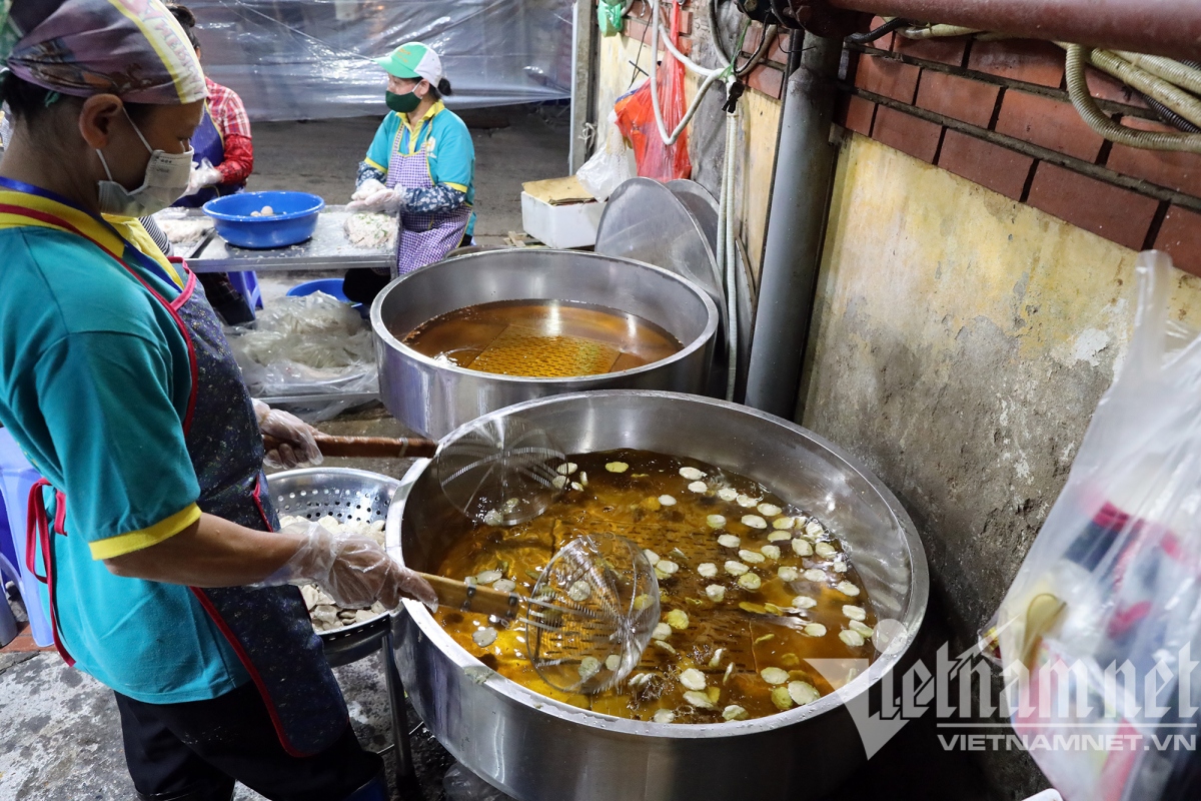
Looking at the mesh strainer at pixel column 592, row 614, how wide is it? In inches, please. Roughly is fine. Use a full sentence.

Width-wise, the mesh strainer at pixel column 592, row 614 comes in at 10 in.

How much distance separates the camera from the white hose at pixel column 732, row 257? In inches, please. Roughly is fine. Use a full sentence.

From where the picture was taken, the white hose at pixel column 732, row 257 is about 80 in away.

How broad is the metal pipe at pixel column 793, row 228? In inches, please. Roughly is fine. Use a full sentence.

To grasp the metal pipe at pixel column 793, row 228, the gripper must open about 4 in.

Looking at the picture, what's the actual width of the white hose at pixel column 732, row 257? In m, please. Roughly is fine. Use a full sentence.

Width-wise, the white hose at pixel column 732, row 257 comes in at 0.02 m.

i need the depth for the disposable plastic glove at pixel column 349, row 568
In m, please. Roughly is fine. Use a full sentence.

The disposable plastic glove at pixel column 349, row 568 lies at roughly 1.16 m from the camera.

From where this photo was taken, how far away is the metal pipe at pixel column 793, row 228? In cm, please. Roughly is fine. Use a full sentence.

The distance between the lens and the metal pipe at pixel column 793, row 228 is 172 cm.

